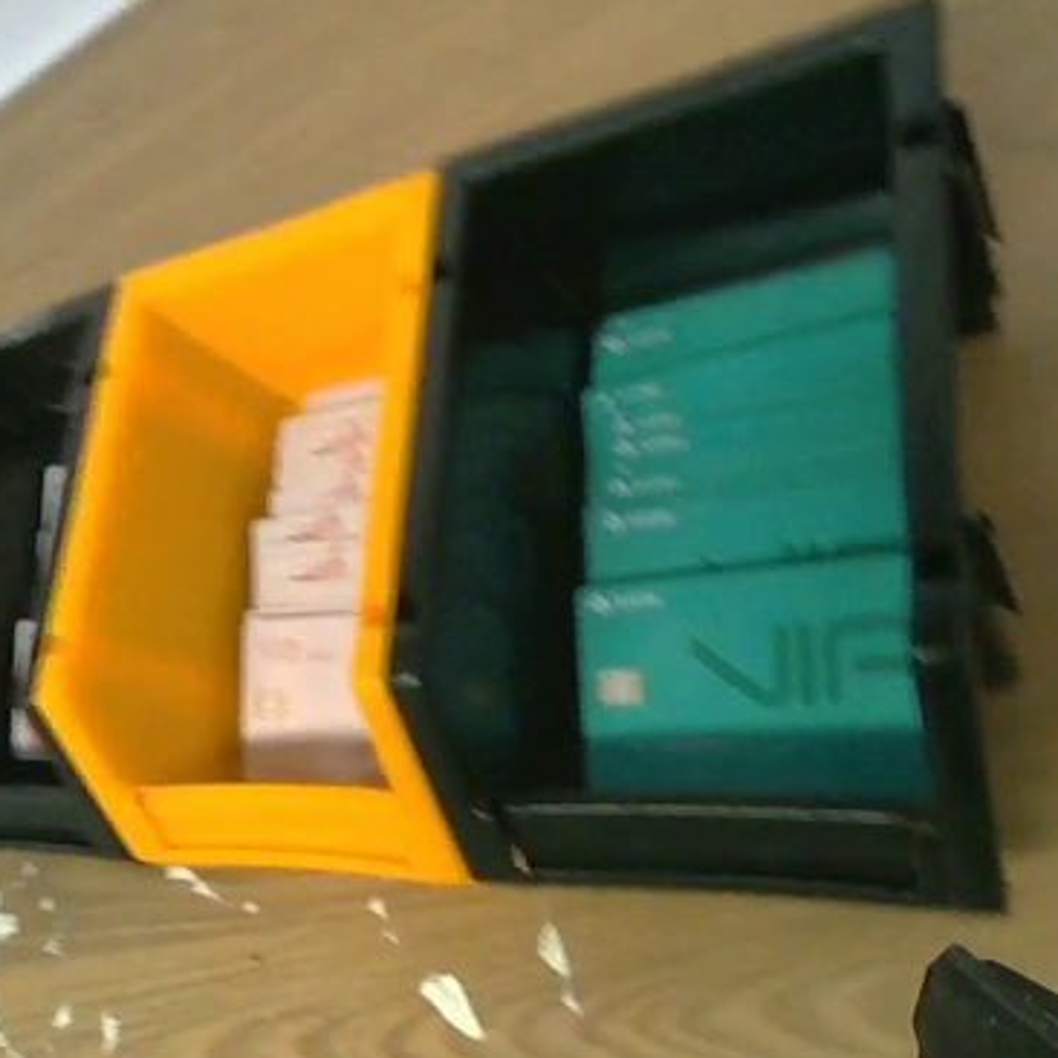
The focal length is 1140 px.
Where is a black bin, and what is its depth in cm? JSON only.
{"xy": [819, 145], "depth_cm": 25.2}
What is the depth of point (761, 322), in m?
0.29
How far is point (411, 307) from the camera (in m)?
0.28
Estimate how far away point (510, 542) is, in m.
0.29
